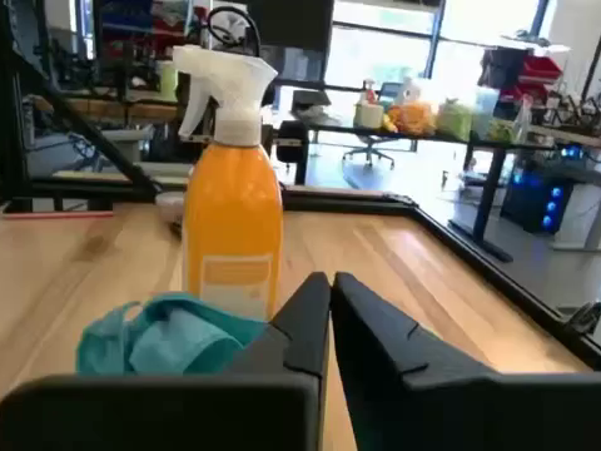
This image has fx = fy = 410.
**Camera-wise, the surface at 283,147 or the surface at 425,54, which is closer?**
The surface at 283,147.

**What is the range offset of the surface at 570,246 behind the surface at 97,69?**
2.3 ft.

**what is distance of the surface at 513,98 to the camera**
8.6 ft.

